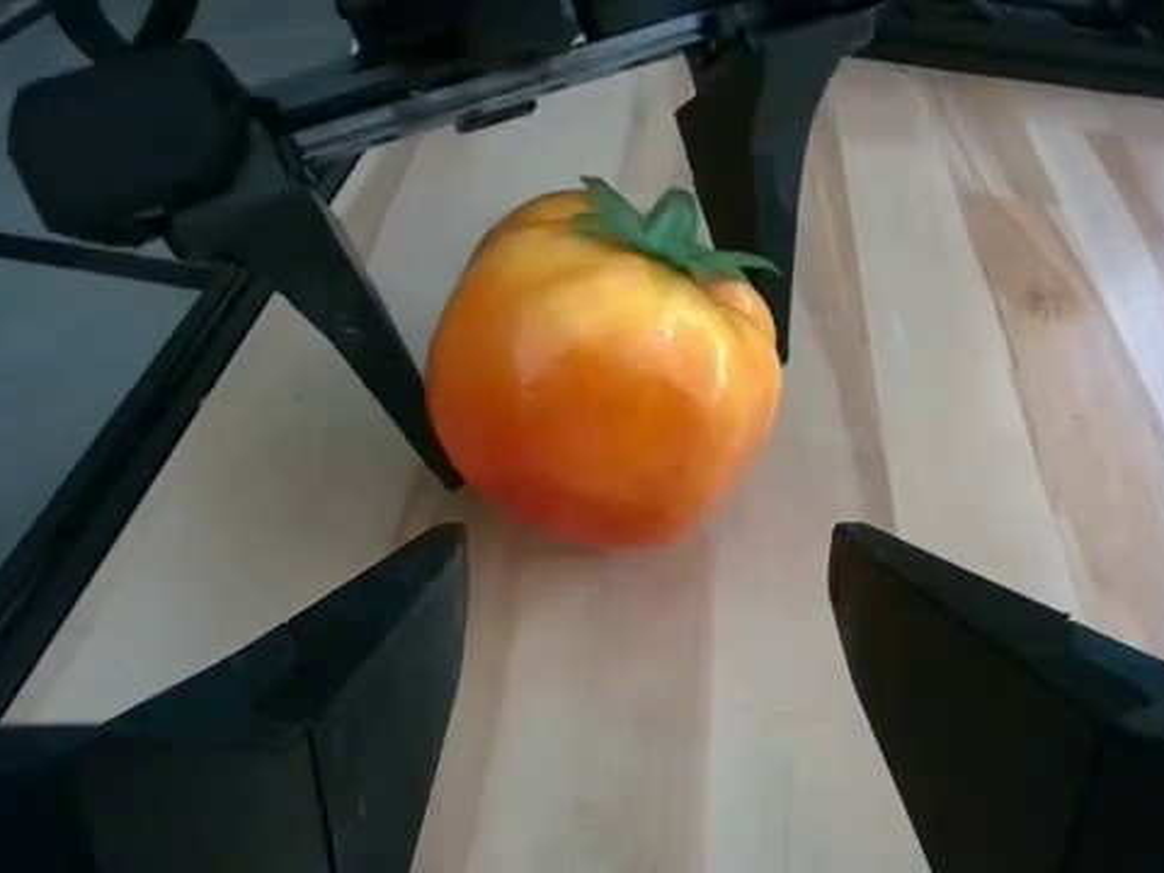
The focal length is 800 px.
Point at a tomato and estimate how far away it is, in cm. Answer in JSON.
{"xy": [602, 362], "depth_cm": 15.4}
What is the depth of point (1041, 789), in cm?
6.6
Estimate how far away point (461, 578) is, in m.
0.098
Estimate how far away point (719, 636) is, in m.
0.180
